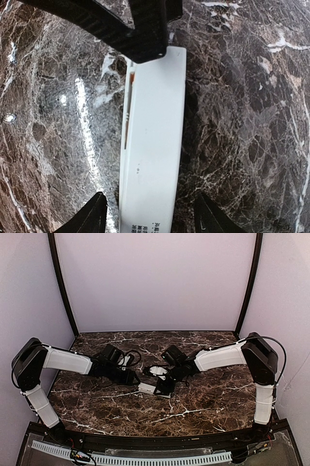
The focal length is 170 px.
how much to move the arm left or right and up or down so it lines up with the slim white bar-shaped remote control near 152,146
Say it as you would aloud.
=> Zero centimetres to the right / four centimetres up
